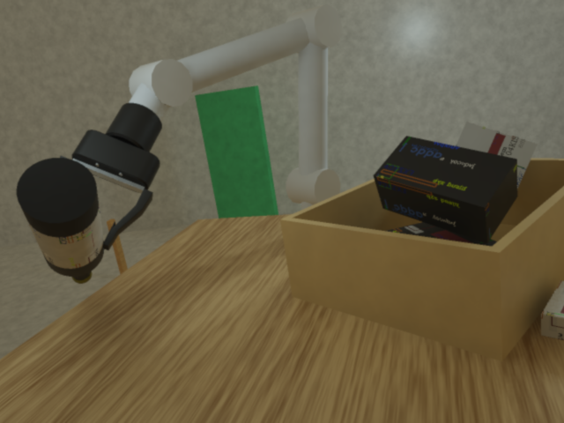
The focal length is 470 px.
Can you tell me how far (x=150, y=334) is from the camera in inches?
25.54

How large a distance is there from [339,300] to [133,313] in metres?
0.321

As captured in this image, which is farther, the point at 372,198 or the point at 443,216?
the point at 372,198

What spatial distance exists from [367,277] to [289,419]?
0.200 metres

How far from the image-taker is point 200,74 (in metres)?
0.760

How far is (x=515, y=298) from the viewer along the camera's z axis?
49.0 cm

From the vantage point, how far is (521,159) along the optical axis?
69.9cm

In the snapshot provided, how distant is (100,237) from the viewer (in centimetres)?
59.0

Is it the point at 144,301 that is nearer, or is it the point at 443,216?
the point at 443,216

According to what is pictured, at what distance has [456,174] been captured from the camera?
1.912ft

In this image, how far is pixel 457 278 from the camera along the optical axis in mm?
489

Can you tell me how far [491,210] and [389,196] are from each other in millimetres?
136

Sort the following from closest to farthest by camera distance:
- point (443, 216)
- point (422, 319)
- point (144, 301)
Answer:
point (422, 319) < point (443, 216) < point (144, 301)

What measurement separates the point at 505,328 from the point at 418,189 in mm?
193

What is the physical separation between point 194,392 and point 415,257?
28.2cm

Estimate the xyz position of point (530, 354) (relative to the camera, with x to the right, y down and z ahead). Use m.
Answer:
(0.256, 0.147, 0.485)

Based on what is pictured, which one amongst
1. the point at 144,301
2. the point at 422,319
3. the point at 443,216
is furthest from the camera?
the point at 144,301

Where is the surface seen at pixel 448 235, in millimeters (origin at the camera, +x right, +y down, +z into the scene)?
(248, 36, 705)

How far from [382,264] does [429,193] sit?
0.110 meters

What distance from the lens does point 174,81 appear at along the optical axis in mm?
734

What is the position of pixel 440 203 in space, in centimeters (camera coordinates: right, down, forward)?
(19.5, -1.0, 58.2)

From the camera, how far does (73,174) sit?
0.500 m
